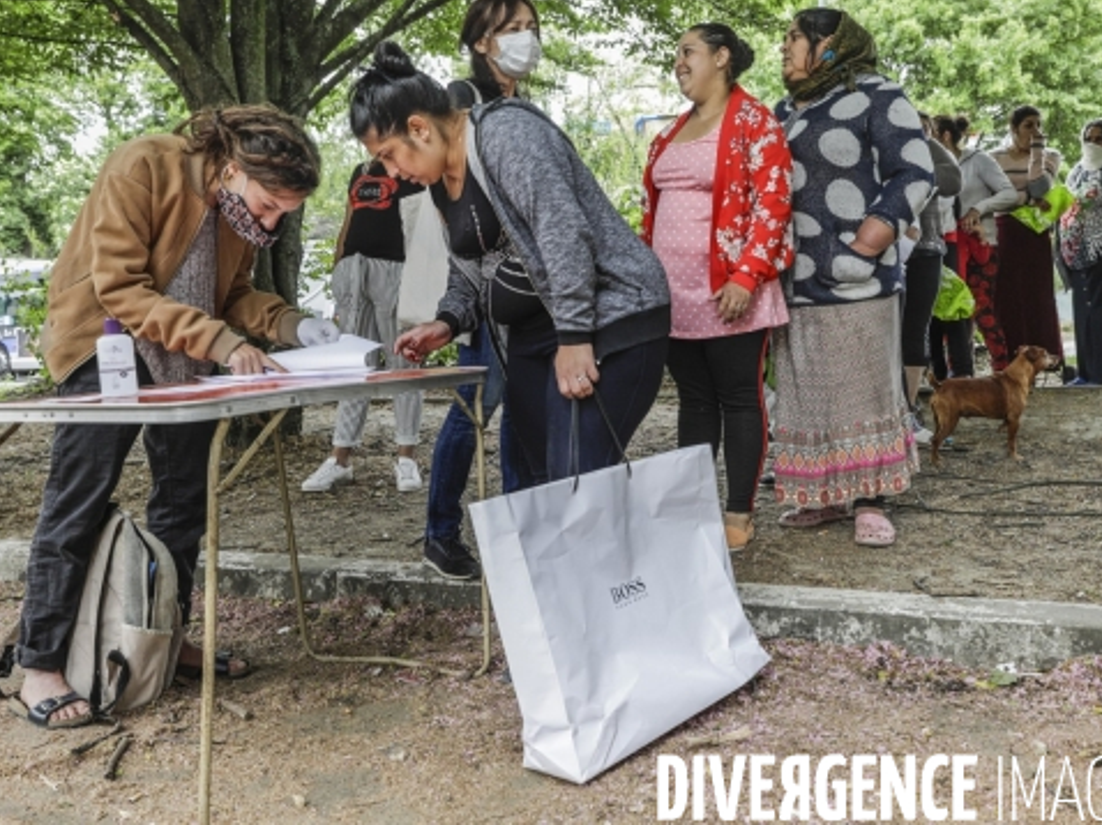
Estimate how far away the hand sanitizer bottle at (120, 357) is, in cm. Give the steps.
Opposite edges: (112, 318), (119, 397)
Actual size ≈ 19.1 cm
Size in pixels = √((119 - 112)² + (397 - 318)²) = 79 px
Focal length ≈ 1150 px
Depth = focal length · actual size / size in pixels = 1150 · 19.1 / 79 = 278.0 cm
